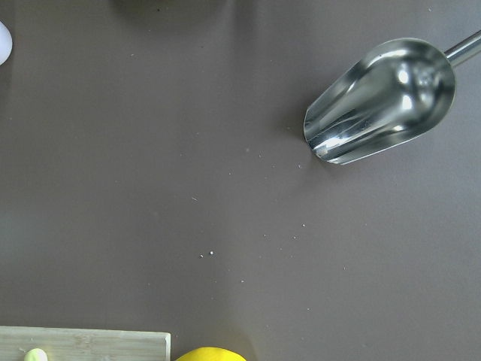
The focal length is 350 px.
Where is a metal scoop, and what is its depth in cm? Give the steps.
Location: (396, 93)
Opposite edges: (374, 47), (418, 135)
Span in pixels = √((418 - 374)² + (135 - 47)²) = 98 px
Real span ≈ 9.6 cm
Distance = focal length × real span / span in pixels = 350 × 9.6 / 98 = 34.3 cm
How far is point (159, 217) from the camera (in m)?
0.376
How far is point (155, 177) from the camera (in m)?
0.379
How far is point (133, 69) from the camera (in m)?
0.387
